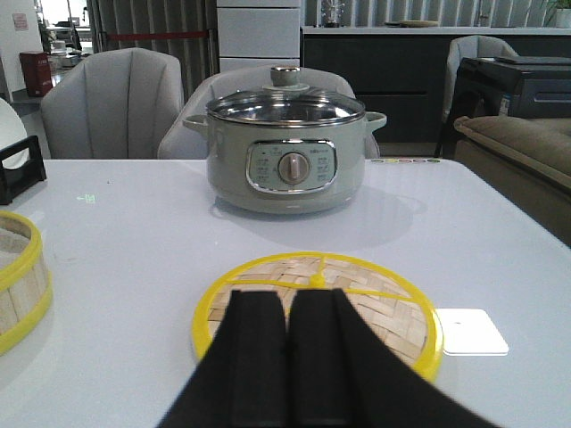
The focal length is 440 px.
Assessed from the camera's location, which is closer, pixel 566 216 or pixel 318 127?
pixel 318 127

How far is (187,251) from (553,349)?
39.0 centimetres

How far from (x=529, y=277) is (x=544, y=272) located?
2.7 cm

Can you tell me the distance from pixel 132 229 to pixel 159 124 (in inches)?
34.25

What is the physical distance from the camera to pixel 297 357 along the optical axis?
0.307ft

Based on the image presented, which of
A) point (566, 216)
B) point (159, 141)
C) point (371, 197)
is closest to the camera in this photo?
point (371, 197)

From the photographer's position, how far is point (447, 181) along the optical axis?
0.773 meters

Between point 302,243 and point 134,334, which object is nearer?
point 134,334

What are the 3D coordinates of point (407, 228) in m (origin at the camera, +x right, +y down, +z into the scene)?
(0.170, 0.034, 0.600)

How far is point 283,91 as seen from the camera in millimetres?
632

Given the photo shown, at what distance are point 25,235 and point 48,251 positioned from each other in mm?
75

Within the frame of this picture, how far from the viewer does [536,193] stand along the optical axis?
1219mm

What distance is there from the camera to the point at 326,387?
8.5cm

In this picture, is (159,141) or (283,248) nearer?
(283,248)

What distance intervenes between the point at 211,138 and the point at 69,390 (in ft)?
1.210

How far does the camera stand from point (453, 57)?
2.566 m

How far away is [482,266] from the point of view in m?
0.513

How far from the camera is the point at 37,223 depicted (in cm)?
60.6

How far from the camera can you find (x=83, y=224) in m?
0.604

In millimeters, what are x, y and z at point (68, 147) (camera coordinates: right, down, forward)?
(-701, -184, 1449)

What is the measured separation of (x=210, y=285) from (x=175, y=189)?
0.971 feet

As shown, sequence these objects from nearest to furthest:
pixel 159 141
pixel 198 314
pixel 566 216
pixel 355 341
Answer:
pixel 355 341 < pixel 198 314 < pixel 566 216 < pixel 159 141

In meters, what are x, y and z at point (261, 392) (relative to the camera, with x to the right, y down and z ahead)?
(-0.004, 0.035, 0.082)
